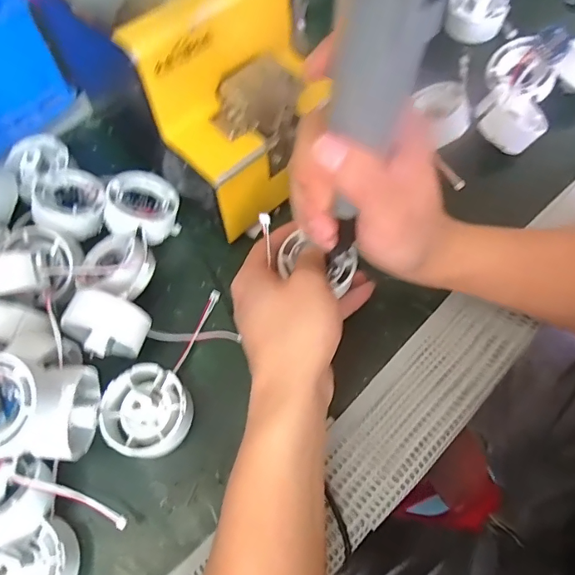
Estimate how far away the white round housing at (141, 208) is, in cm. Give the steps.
Edges: (103, 209), (178, 209)
Actual span ≈ 5.9 cm
Span in pixels = 178 - 103 = 75 px
Focal length ≈ 470 px
Depth = focal length · actual span / span in pixels = 470 · 5.9 / 75 = 37.0 cm
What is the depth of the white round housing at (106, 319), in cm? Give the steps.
Edges: (66, 307), (144, 342)
Actual span ≈ 5.8 cm
Span in pixels = √((144 - 66)² + (342 - 307)²) = 85 px
Depth = focal length · actual span / span in pixels = 470 · 5.8 / 85 = 32.1 cm
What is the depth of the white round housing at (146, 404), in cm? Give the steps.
Edges: (146, 362), (146, 458)
Actual span ≈ 6.2 cm
Span in pixels = 458 - 362 = 96 px
Depth = focal length · actual span / span in pixels = 470 · 6.2 / 96 = 30.4 cm
